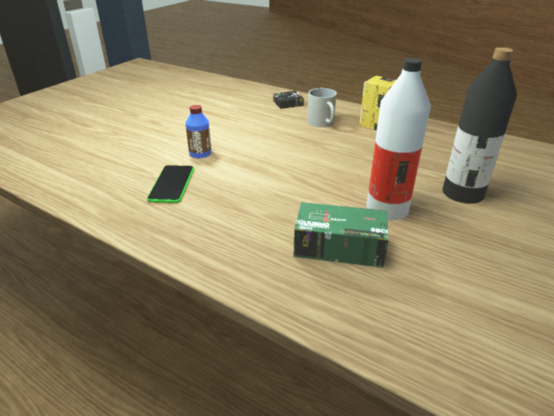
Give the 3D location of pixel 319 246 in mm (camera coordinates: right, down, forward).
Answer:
(77, 69, 791)

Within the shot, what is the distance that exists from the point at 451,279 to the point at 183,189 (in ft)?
1.918

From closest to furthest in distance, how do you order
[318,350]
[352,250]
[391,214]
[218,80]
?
[318,350], [352,250], [391,214], [218,80]

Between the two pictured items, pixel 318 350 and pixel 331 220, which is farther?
pixel 331 220

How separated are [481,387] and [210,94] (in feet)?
4.017

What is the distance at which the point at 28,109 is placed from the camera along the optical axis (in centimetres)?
141.4

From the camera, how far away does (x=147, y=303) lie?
5.020 feet

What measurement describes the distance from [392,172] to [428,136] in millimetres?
456

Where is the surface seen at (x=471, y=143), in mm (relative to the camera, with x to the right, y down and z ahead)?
(388, -129, 894)

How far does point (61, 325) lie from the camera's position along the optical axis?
144.7cm

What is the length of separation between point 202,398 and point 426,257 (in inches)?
30.71

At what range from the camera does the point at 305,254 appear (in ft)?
2.648

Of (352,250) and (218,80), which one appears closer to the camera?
(352,250)

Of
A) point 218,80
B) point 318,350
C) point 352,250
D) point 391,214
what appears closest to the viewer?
point 318,350

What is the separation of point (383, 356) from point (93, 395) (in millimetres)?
960

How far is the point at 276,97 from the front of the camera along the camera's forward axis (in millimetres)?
1423

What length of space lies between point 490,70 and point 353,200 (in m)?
0.359

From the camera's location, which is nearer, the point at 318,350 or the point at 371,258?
the point at 318,350

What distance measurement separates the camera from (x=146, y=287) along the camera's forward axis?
5.238ft

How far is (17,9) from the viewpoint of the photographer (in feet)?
6.845

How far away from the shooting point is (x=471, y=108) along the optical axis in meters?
0.868

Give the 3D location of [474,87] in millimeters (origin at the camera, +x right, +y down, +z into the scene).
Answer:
(378, -229, 857)

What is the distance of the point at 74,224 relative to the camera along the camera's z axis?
898 mm
